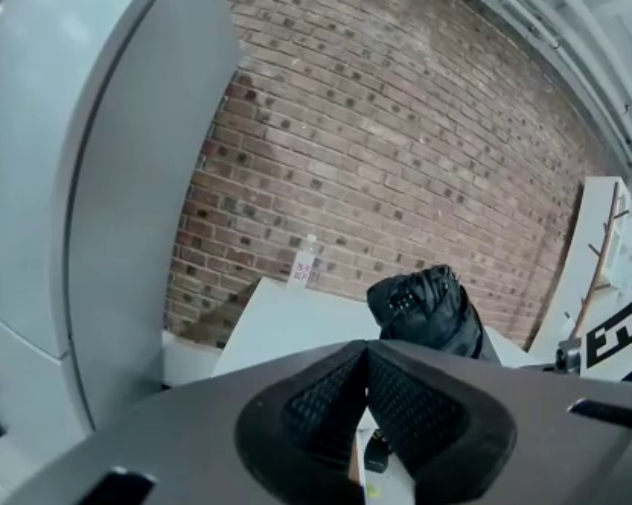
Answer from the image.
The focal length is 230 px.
Estimate how far from the lens the umbrella located at <427, 312> is. In inches, please. -> 6.1
Estimate the distance from the camera to point <504, 224>. In inches, please. -> 37.0
How far would I have to move to get from the umbrella located at <427, 312> to point <504, 224> in a straight line, in inches? -> 47.3
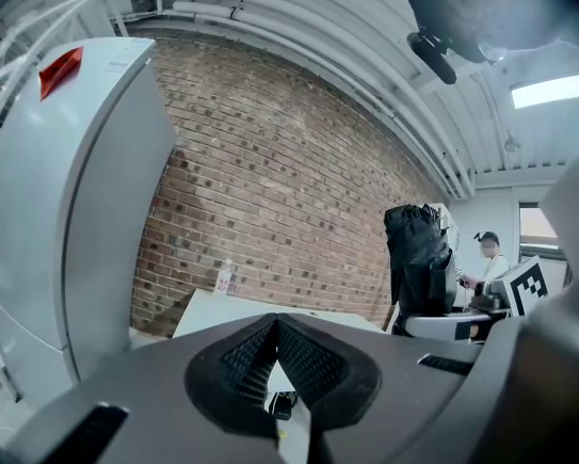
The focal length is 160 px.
Estimate how far from the lens the brick wall located at <282, 188> is. In inches, please. -> 37.1
Estimate the distance from the camera to point <172, 250>. In inches, please. -> 28.0
How far would I have to move to get from the umbrella located at <418, 258> to the brick wall located at <282, 188> in a straight line, in inches? -> 33.6
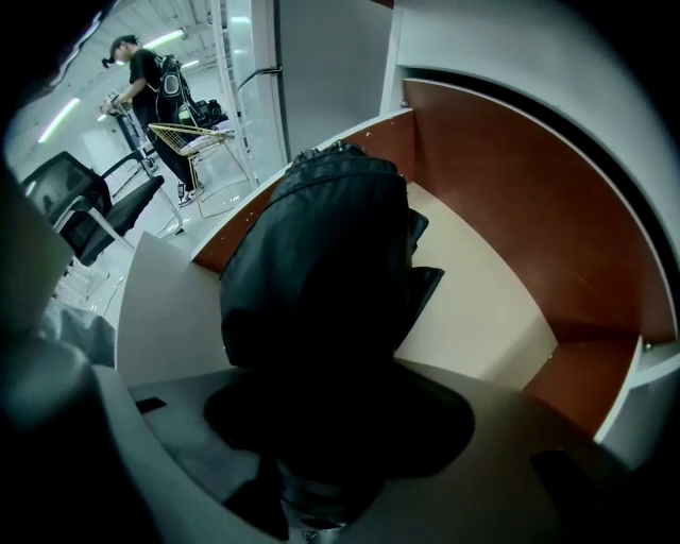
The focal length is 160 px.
Estimate how far from the lens the black folded umbrella located at <320, 256> is. In inches, please. -> 3.2
Estimate the distance from the camera to point <454, 333>. In inches, please. -> 4.9
How far would I have to move to get from the black folded umbrella located at <320, 256> to point <434, 237> in a straight line, in inches? -> 5.5
